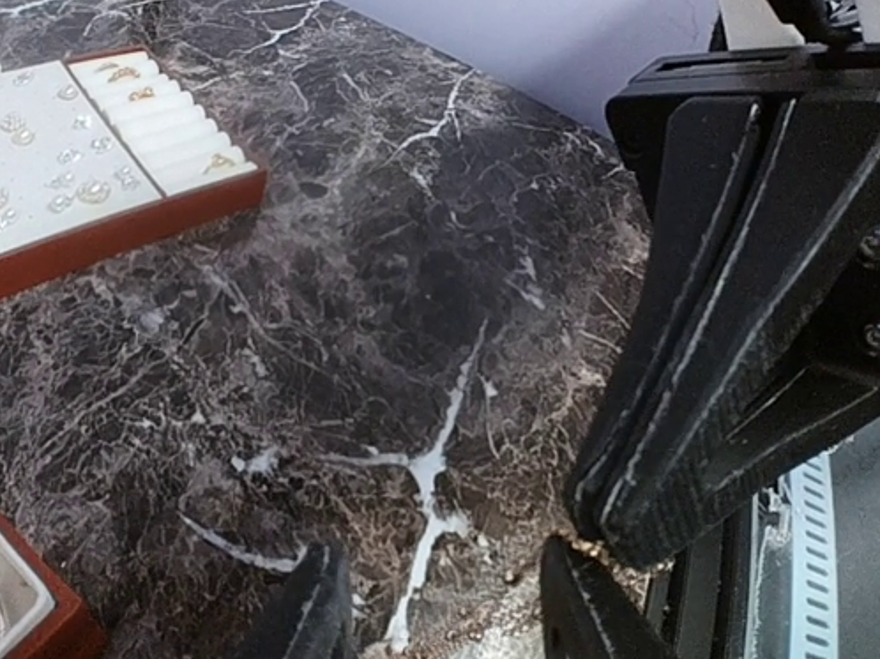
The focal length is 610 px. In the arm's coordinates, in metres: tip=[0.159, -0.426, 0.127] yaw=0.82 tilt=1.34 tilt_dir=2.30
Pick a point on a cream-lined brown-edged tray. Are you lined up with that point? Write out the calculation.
Cream-lined brown-edged tray: at (34, 172)
Where the gripper would land if it went straight down: below the picture
Gap right in the picture ≈ -0.173 m
Gap up in the picture ≈ 0.175 m
Picture right, in the arm's axes = (cos(yaw), sin(yaw)) = (cos(0.82), sin(0.82)) = (0.682, 0.731)
Picture up, in the arm's axes = (-sin(yaw), cos(yaw)) = (-0.731, 0.682)
Move = gap right × picture right + gap up × picture up = -0.173 × (0.682, 0.731) + 0.175 × (-0.731, 0.682) = (-0.246, -0.007) m
Target = tip + move = (0.159, -0.426) + (-0.246, -0.007) = (-0.087, -0.433) m
Length of the move = √((-0.246)² + (-0.007)²) = 0.246 m
Lined up (within 0.02 m)? 0.246 ≥ 0.02, so no
